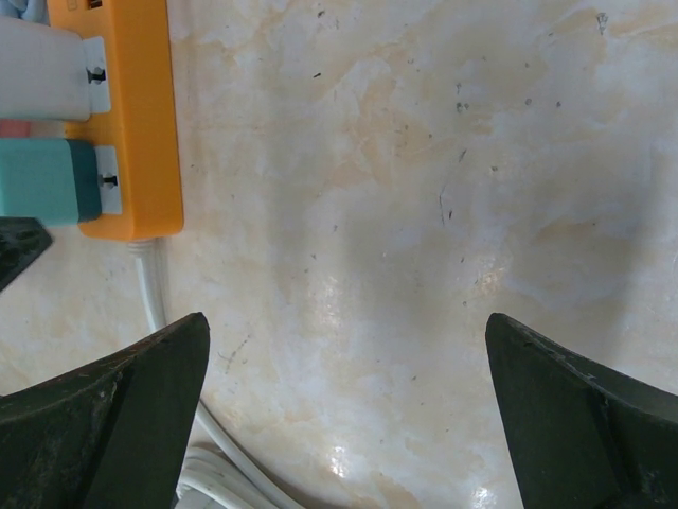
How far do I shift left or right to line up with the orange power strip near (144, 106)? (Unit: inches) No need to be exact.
In the left-right direction, the orange power strip near (144, 106) is displaced from the claw by 4 inches left.
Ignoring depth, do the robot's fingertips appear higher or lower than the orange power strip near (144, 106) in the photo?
In the photo, the robot's fingertips appear lower than the orange power strip near (144, 106).
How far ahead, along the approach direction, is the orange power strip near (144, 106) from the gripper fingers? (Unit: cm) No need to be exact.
To be level with the orange power strip near (144, 106), the gripper must still advance 12 centimeters.
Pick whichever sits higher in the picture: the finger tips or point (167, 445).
The finger tips are higher in the picture.
